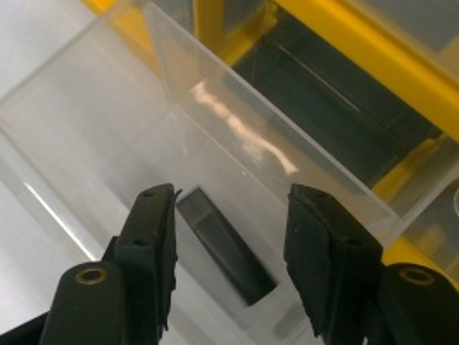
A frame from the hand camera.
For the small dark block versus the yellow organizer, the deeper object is the small dark block.
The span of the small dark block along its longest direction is 0.061 m.
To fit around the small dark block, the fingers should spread 0.017 m.
